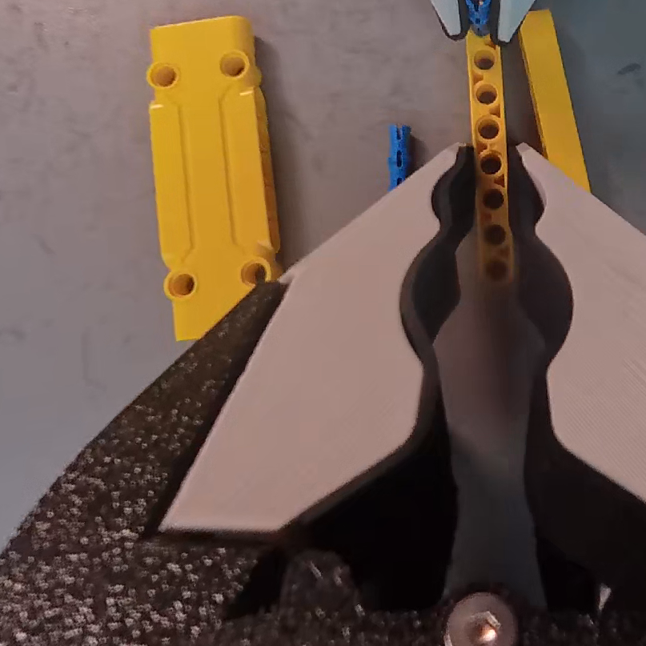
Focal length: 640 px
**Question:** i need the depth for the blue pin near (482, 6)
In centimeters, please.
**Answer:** 12.2 cm

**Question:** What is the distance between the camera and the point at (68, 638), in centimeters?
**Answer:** 6.8 cm

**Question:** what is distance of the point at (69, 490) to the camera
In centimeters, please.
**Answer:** 8.0 cm

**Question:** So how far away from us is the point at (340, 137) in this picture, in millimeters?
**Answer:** 154 mm

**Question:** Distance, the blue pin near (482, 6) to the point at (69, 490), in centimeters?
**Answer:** 10.9 cm

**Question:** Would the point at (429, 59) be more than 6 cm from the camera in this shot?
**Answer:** Yes

